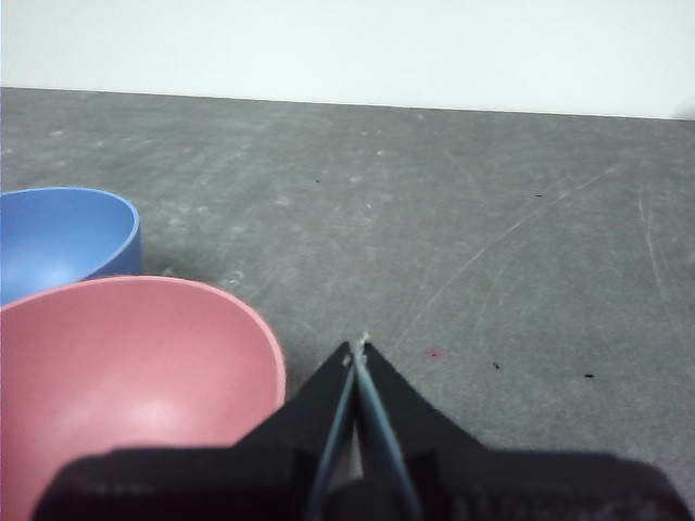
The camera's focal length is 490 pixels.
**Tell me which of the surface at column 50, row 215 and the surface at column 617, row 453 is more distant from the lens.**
surface at column 50, row 215

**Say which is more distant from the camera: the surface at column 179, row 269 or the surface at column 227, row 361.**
surface at column 179, row 269

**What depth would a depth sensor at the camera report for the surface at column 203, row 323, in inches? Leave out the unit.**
9.4

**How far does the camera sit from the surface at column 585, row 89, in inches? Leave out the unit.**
28.4

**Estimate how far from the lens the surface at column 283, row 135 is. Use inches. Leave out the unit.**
25.5

